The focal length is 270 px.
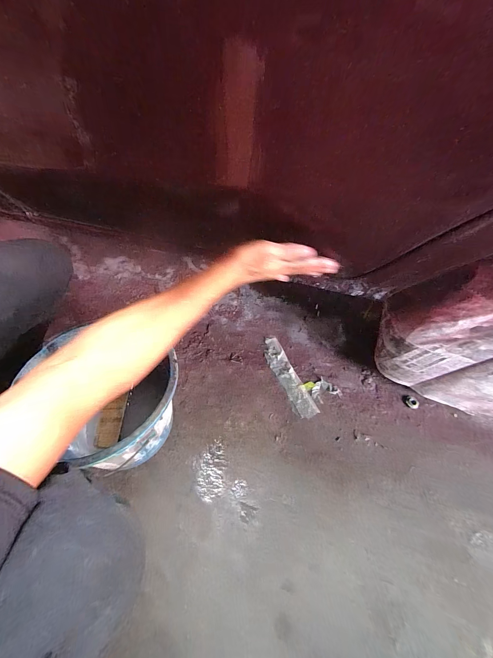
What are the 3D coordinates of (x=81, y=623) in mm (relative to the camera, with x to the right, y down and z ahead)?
(-108, 192, 175)

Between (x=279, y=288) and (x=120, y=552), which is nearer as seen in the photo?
(x=120, y=552)

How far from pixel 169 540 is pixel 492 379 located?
70.7 cm

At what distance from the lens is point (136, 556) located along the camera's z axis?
0.221 meters

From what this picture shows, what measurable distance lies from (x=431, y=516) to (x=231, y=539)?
0.409 metres

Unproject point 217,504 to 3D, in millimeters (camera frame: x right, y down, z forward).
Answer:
(-61, 359, 547)

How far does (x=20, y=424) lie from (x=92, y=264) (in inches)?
33.69

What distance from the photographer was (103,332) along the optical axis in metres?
0.321

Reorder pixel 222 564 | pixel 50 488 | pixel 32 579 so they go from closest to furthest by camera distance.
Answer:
pixel 32 579 → pixel 50 488 → pixel 222 564

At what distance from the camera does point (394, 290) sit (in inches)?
18.59

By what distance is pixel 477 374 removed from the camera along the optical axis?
21.42 inches

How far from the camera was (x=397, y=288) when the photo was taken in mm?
462

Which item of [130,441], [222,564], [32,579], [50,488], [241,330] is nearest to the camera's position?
[32,579]

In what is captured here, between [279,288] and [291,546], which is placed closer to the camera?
[291,546]

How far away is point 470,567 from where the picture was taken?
19.52 inches

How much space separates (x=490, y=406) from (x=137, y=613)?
2.727 feet

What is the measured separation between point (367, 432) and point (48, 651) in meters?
0.649

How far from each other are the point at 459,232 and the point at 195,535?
2.158 ft

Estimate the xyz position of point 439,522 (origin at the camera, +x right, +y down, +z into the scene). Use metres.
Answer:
(0.388, 0.391, 0.545)

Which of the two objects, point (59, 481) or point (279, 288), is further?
point (279, 288)

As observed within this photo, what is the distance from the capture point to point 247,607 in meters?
0.472

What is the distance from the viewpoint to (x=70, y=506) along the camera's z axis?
0.662ft

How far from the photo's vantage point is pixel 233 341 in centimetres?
80.1
